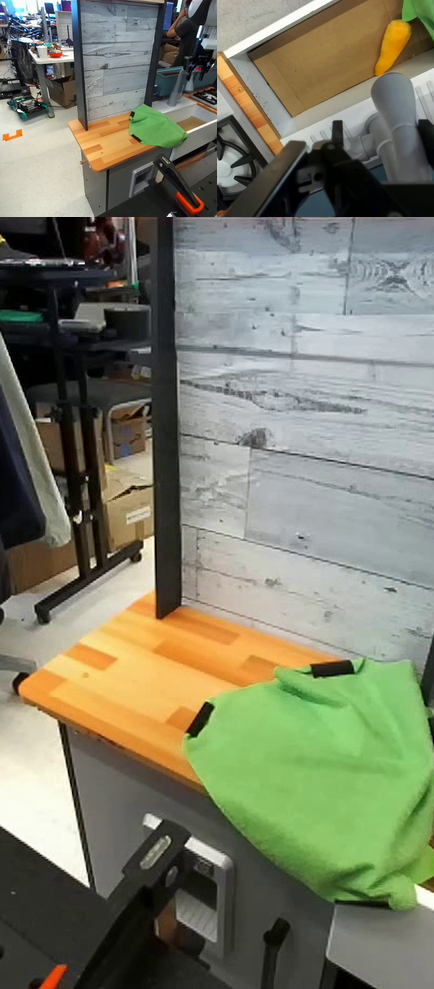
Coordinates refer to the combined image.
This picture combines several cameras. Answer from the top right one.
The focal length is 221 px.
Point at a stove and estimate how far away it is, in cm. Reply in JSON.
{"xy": [218, 168], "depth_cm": 35.1}
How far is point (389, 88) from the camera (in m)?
0.18
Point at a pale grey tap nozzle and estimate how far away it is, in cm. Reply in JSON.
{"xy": [394, 99], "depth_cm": 17.7}
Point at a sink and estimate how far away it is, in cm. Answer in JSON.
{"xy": [321, 60], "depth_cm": 41.0}
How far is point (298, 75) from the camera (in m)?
0.42
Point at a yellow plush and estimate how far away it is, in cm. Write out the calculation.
Location: (393, 45)
Edges: (381, 45), (401, 53)
Size in pixels = √((401 − 381)² + (53 − 45)²) = 22 px
Real size ≈ 3.7 cm
Depth = focal length × real size ÷ size in pixels = 221 × 3.7 ÷ 22 = 37.2 cm
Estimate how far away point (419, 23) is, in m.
0.39
